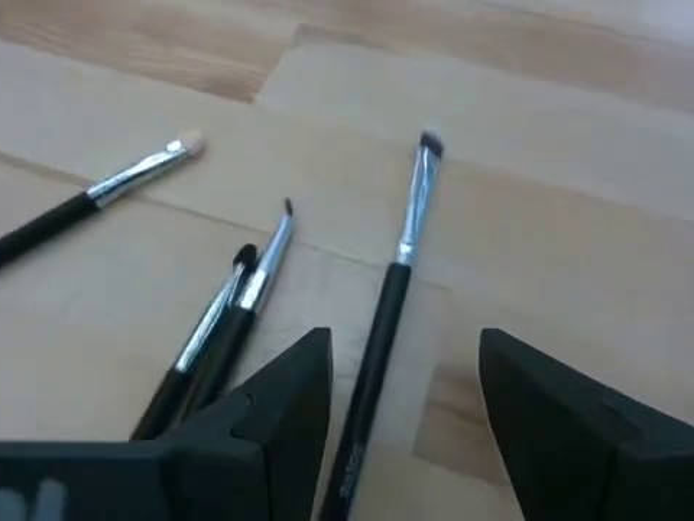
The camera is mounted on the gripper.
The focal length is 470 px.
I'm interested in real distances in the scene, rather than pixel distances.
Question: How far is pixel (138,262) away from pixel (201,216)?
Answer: 2.2 cm

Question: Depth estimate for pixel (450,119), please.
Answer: 15.2 cm

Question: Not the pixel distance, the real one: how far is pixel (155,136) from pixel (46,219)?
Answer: 4.1 cm

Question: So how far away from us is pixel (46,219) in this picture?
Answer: 13.5 cm

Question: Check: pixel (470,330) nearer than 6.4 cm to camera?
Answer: No

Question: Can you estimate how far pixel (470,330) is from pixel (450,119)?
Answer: 7.1 cm

